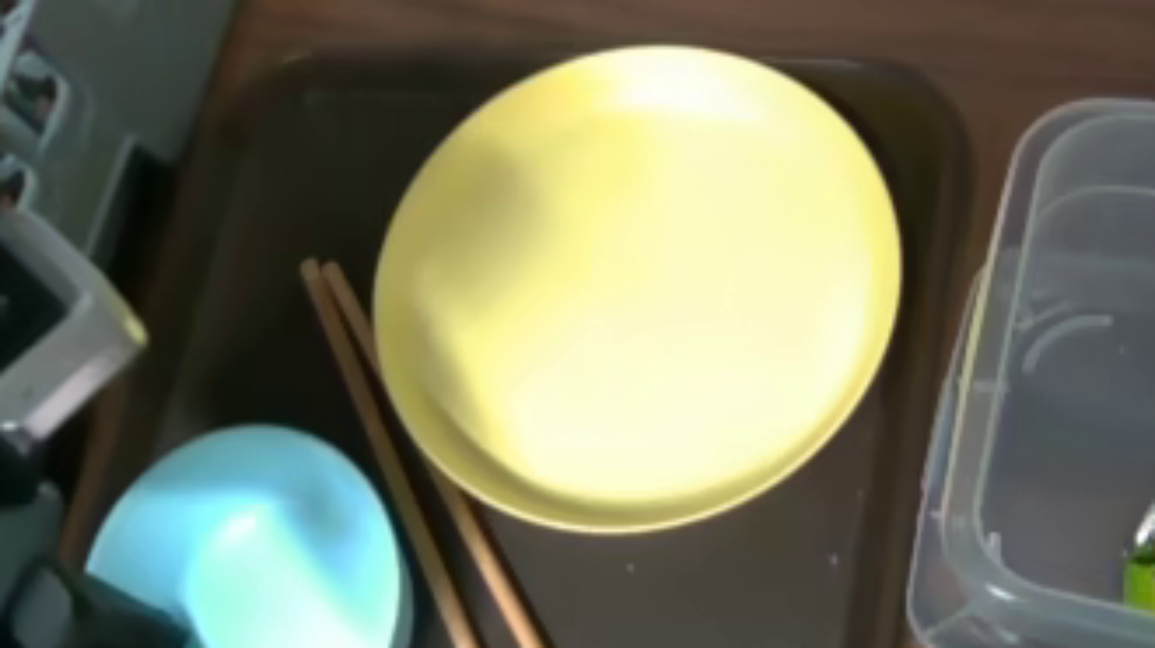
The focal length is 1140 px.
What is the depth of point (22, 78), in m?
0.433
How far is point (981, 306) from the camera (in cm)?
28.0
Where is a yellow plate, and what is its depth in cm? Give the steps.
Pixel: (638, 267)
Edge pixels: (376, 290), (897, 290)
Span in the image = 897 − 376 = 521 px
True span ≈ 18.4 cm
Depth = focal length × true span ÷ span in the image = 1140 × 18.4 ÷ 521 = 40.3 cm
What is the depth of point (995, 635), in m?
0.346
